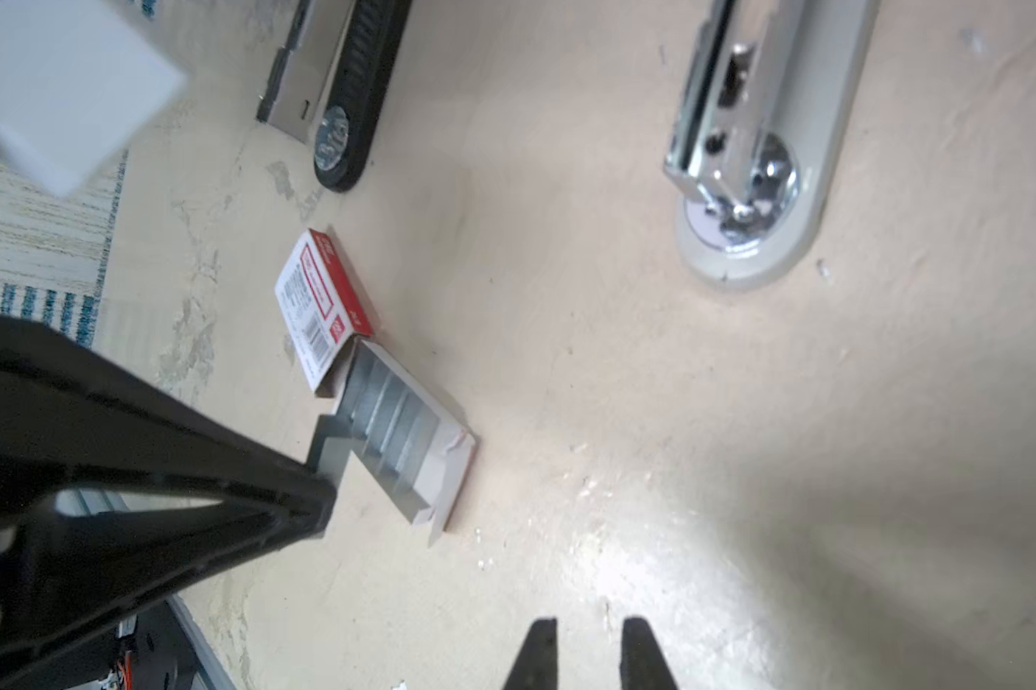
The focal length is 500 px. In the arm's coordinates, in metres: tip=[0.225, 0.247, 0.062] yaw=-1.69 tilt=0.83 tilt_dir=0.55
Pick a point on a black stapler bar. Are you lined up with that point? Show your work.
Black stapler bar: pixel (365, 48)
Spot straight below the gripper: (685, 592)
Offset right in the picture ≈ -0.141 m
Offset up in the picture ≈ 0.207 m
Picture right, in the arm's axes = (cos(yaw), sin(yaw)) = (cos(-1.69), sin(-1.69)) = (-0.119, -0.993)
Picture up, in the arm's axes = (-sin(yaw), cos(yaw)) = (0.993, -0.119)
Move = offset right · picture right + offset up · picture up = -0.141 · (-0.119, -0.993) + 0.207 · (0.993, -0.119) = (0.222, 0.115) m
Target = tip + move = (0.225, 0.247) + (0.222, 0.115) = (0.447, 0.362) m
Distance to move = √(0.222² + 0.115²) = 0.250 m
Lined up (within 0.02 m)? 0.250 ≥ 0.02, so no
